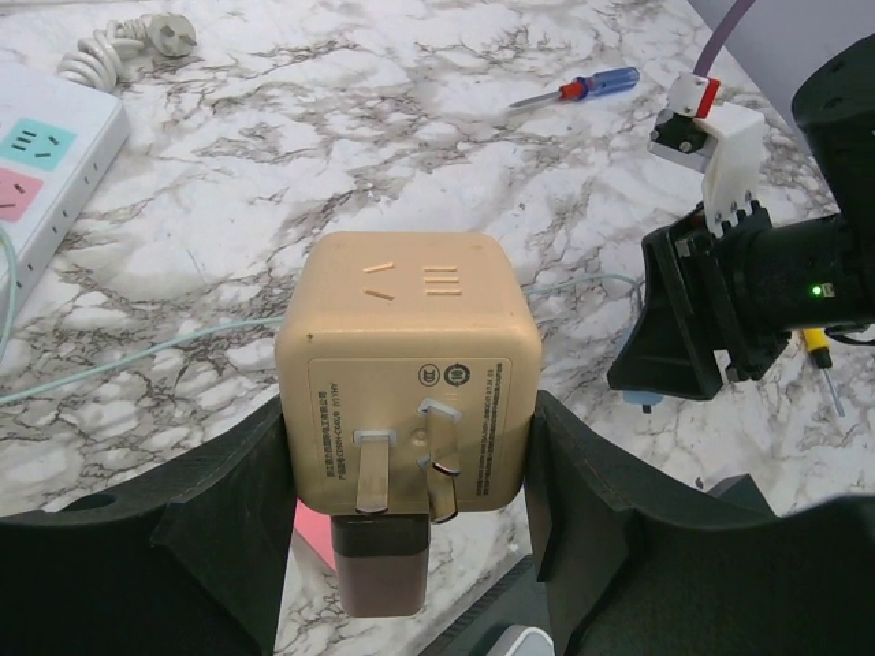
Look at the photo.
Left/right direction to push the white power strip to the beige cube socket: right.
toward the white power strip, the camera-relative depth direction for the beige cube socket: farther
The way the white power strip must go, vertically in the frame, to land at the beige cube socket is down.
